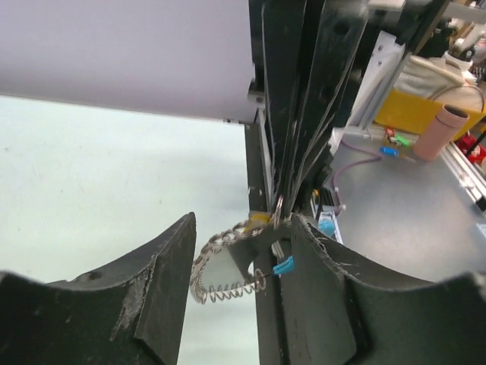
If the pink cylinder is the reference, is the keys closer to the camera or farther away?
closer
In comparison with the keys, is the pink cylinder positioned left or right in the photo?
right
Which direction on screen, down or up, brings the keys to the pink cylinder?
up
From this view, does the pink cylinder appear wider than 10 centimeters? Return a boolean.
false
